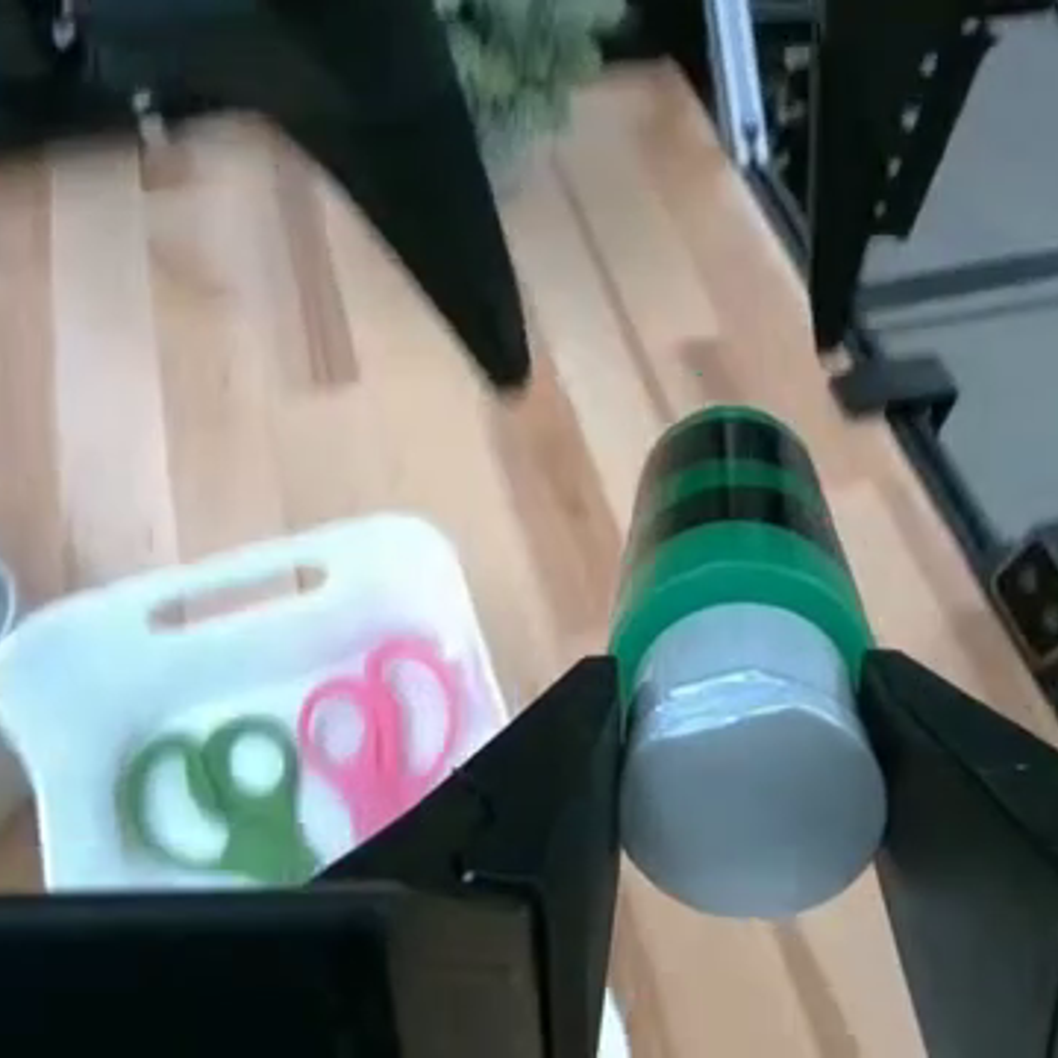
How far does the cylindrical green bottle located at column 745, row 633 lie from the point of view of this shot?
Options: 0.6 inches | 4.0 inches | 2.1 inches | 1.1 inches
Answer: 4.0 inches
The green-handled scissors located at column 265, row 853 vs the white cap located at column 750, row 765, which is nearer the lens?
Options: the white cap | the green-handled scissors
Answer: the white cap
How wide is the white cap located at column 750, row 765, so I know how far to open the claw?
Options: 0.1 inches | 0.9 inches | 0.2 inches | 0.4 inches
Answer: 0.9 inches
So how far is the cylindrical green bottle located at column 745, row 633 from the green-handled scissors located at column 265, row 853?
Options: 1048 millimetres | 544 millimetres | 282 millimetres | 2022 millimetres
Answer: 282 millimetres
